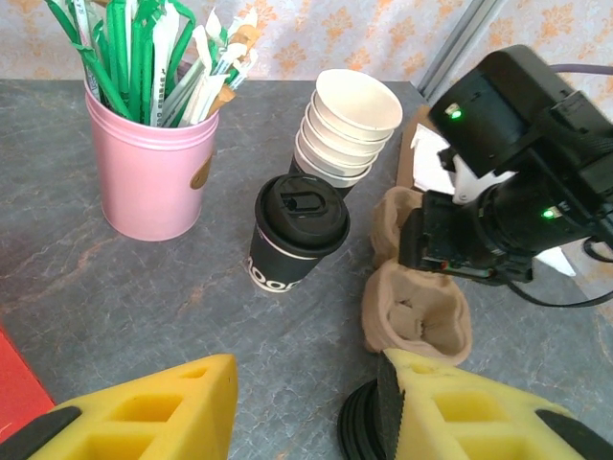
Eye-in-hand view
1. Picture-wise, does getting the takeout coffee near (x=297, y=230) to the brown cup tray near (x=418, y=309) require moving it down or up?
Down
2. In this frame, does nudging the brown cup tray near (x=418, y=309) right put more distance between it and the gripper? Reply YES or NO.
YES
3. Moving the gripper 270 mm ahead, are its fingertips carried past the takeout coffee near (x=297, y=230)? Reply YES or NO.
YES
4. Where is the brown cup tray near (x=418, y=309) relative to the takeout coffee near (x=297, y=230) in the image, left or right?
Right
